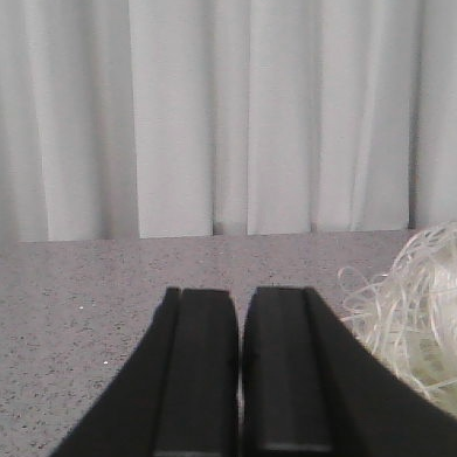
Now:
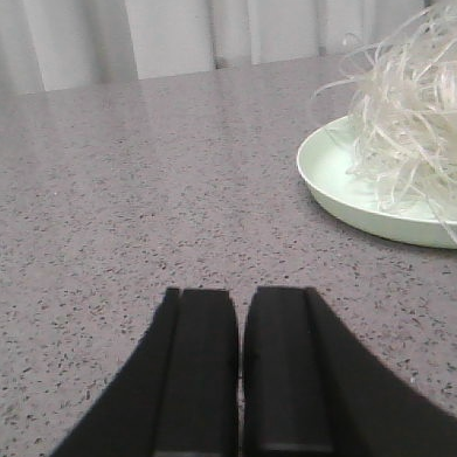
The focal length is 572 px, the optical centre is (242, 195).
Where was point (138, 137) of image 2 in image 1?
[137, 323]
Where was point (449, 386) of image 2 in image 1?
out of view
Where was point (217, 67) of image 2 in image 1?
[215, 231]
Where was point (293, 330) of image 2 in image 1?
on the gripper
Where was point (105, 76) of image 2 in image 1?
[108, 230]
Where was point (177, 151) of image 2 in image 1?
hidden
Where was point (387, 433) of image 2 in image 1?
on the gripper
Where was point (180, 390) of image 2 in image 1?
on the gripper
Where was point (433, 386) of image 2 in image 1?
out of view
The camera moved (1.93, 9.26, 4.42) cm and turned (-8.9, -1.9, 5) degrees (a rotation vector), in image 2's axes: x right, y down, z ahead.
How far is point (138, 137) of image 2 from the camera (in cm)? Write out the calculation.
Same point in image 1: (137, 323)
Lens distortion: small
With the camera's turn undone = (137, 323) rotated by (8.9, 1.9, -5) degrees = (166, 239)
Parallax in y = 239 - 137 = 102 px
Pixels from centre = 239 - 195 = 44 px
Depth = (focal length * move down - pixels from centre * move ahead) / parallax = (572 * 9.26 - 44 * 4.42) / 102 = (5296.72 - 194.48) / 102 = 5102.24 / 102 = 50.0 cm
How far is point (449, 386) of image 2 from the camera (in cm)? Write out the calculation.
Same point in image 1: out of view, so can't triangulate
Depth ~ 20.1 cm
